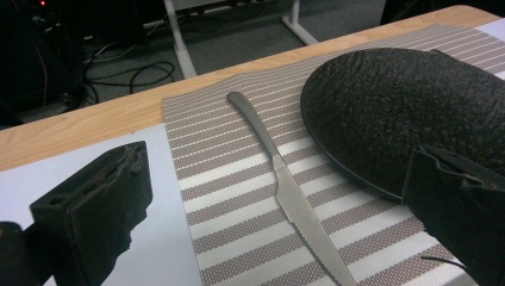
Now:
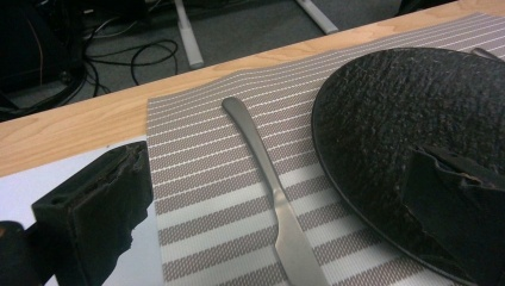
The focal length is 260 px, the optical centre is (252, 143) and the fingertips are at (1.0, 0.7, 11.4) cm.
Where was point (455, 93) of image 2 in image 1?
[415, 82]
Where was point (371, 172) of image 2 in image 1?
[349, 139]
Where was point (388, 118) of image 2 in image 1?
[363, 101]
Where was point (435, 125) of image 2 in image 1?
[399, 105]
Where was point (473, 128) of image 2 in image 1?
[429, 106]
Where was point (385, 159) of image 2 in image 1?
[360, 130]
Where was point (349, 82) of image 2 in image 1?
[330, 75]
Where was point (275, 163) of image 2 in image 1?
[273, 138]
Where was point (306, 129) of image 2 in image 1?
[298, 112]
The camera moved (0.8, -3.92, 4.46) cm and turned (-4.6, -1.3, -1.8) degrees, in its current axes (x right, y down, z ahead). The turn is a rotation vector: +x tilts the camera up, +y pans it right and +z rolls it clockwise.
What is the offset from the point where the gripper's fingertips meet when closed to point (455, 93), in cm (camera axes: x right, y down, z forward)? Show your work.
Same point in image 1: (415, 82)
Lens distortion: small
With the camera's turn undone = (415, 82) rotated by (4.6, 1.3, 1.8) degrees = (429, 64)
Shift in y = 64 - 93 = -29 px
Pixels from centre = 64 - 143 = -79 px
Depth = (focal length * move down - pixels from centre * move ahead) / shift = (260 * (-3.92) - (-79) * 4.46) / (-29) = (-1019.2 - (-352.34)) / (-29) = -666.86 / (-29) = 23.0 cm
Right of the camera ≈ 18.2 cm
Down from the camera ≈ -4.5 cm
From the fingertips = (right, down, depth) - fingertips = (18.2, -4.5, 23.0) - (1.0, 0.7, 11.4) = (17.2, -5.2, 11.6) cm
Would the fingertips close on that exact spot? no
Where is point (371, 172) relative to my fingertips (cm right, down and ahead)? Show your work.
Same point in image 1: (349, 139)
Lens distortion: small
With the camera's turn undone = (349, 139) rotated by (4.6, 1.3, 1.8) degrees = (357, 121)
Shift in y = 121 - 172 = -51 px
Pixels from centre = 121 - 143 = -22 px
Depth = (focal length * move down - pixels from centre * move ahead) / shift = (260 * (-3.92) - (-22) * 4.46) / (-51) = (-1019.2 - (-98.12)) / (-51) = -921.08 / (-51) = 18.1 cm
Right of the camera = (x - centre x) * depth / focal length = (371 - 252) * 18.1 / 260 = 8.3 cm
Down from the camera = (y - centre y) * depth / focal length = (172 - 143) * 18.1 / 260 = 2.0 cm
From the fingertips = (right, down, depth) - fingertips = (8.3, 2.0, 18.1) - (1.0, 0.7, 11.4) = (7.3, 1.3, 6.7) cm
Would the fingertips close on that exact spot? no
